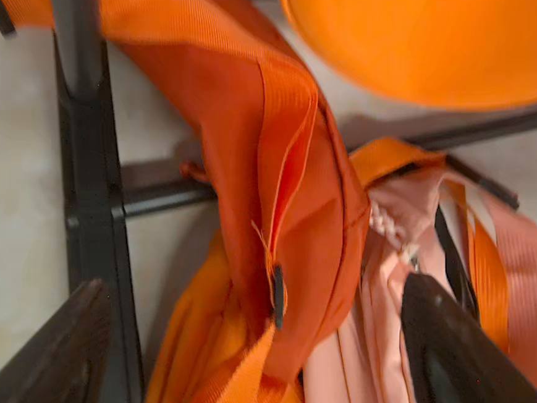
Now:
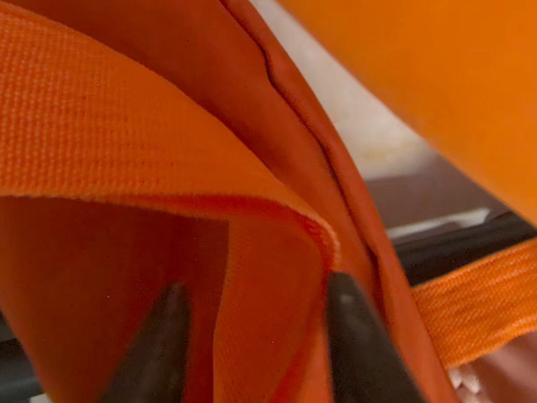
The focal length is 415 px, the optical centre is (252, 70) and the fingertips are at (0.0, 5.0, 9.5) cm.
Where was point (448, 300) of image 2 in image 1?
[357, 161]
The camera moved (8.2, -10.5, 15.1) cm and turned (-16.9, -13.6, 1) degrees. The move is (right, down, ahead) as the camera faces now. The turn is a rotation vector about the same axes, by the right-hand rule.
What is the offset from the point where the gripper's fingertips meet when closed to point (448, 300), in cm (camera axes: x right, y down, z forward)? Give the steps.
Match in image 1: (357, 161)
Lens distortion: small
Without the rotation = (357, 161) rotated by (16.9, 13.6, -1) degrees = (468, 36)
Shift in y = 36 - 300 = -264 px
Pixels from centre = 36 - 70 = -34 px
Depth = (focal length * move down - pixels from centre * move ahead) / shift = (415 * (-10.5) - (-34) * 15.1) / (-264) = (-4357.5 - (-513.4)) / (-264) = -3844.1 / (-264) = 14.6 cm
Right of the camera: about 6.9 cm
Down from the camera: about 7.6 cm
Offset = (right, down, depth) - fingertips = (6.9, 7.6, 14.6) - (0.0, 5.0, 9.5) = (6.9, 2.6, 5.1) cm
Would the fingertips close on that exact spot? no
